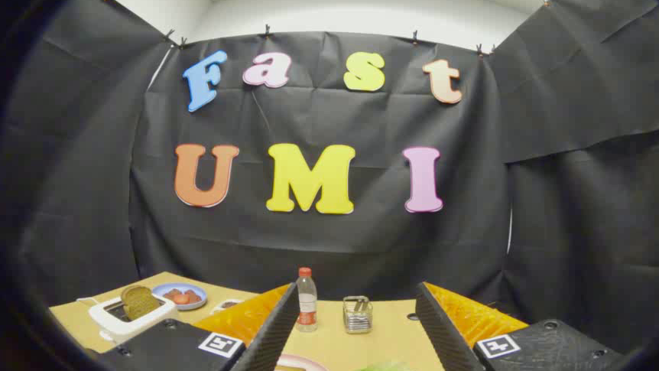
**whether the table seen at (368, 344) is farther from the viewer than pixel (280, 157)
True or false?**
false

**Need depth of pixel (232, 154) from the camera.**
104 centimetres

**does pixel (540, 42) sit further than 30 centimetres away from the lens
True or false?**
true

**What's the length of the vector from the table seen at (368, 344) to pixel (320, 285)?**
47 centimetres

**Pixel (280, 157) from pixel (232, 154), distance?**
24 centimetres

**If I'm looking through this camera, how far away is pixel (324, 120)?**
103 centimetres

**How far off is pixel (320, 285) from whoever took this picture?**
96 centimetres

